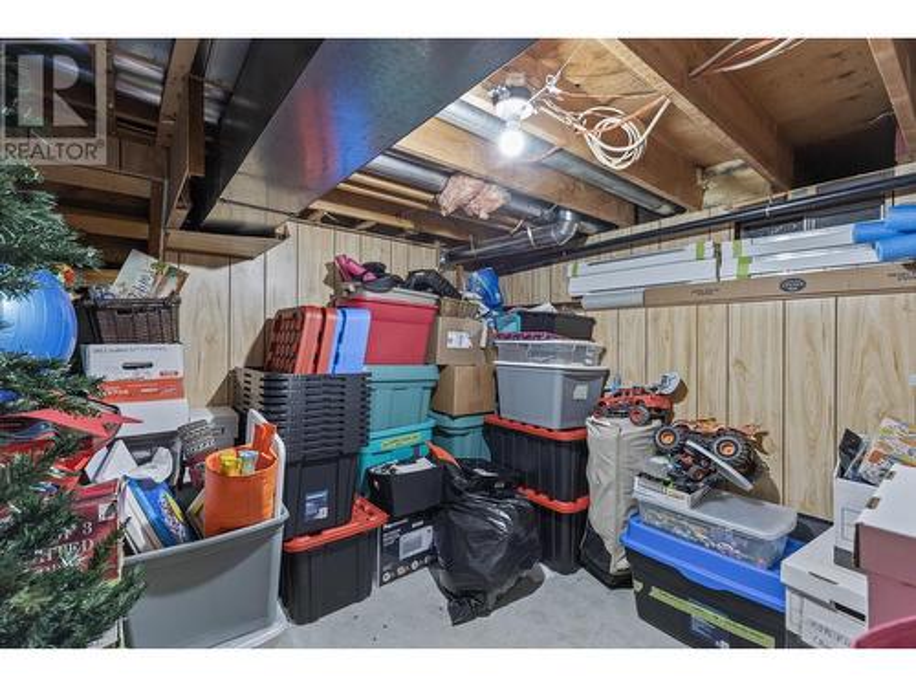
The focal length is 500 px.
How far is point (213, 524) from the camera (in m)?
1.460
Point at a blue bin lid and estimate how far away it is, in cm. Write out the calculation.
Location: (709, 565)
Edges: (623, 534), (785, 592)
Span in pixels = sqrt((785 - 623)**2 + (592 - 534)**2) = 172 px
Real span ~ 58.0 cm
Depth = focal length * real span / span in pixels = 500 * 58.0 / 172 = 168.6 cm
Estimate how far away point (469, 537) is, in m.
1.909
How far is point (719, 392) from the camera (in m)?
2.100
